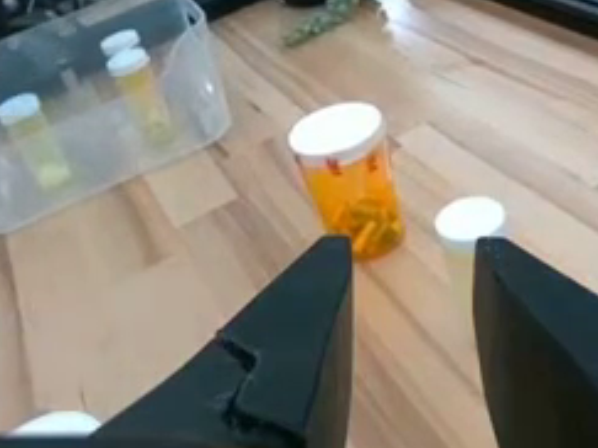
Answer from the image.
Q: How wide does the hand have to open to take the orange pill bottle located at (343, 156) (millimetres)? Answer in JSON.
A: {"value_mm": 41}
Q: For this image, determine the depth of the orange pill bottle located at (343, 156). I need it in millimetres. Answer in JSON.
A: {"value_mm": 365}
